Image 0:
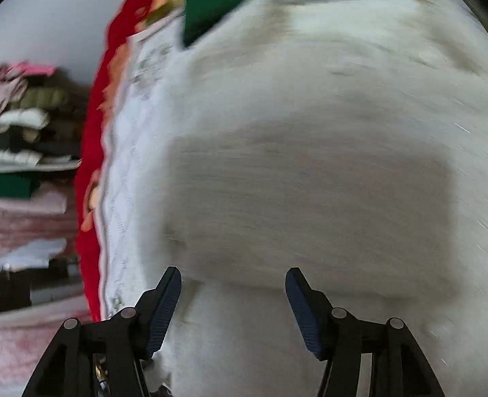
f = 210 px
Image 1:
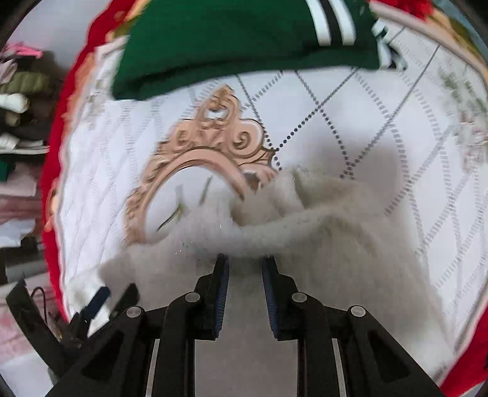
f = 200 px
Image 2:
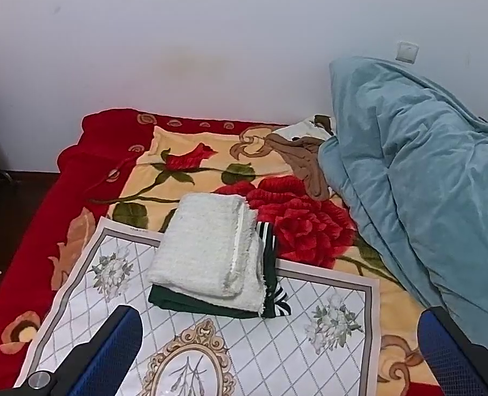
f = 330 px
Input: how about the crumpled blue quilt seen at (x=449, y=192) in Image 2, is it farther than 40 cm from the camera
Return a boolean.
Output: True
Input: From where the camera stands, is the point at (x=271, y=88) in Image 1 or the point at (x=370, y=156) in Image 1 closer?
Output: The point at (x=370, y=156) in Image 1.
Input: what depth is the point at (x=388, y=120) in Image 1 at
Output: 14.0 cm.
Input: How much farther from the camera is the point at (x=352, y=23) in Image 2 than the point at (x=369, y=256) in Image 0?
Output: 105.2 cm.
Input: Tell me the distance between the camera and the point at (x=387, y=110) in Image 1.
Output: 14.0 cm.
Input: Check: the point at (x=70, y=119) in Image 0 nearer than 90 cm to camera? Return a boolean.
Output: False
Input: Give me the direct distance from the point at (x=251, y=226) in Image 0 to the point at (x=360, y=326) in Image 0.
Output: 10.4 cm.
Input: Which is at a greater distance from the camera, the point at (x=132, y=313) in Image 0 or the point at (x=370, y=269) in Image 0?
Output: The point at (x=370, y=269) in Image 0.
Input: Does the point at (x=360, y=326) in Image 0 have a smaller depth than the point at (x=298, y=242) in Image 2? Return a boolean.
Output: True
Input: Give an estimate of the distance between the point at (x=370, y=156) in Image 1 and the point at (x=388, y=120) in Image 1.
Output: 4.7 cm.
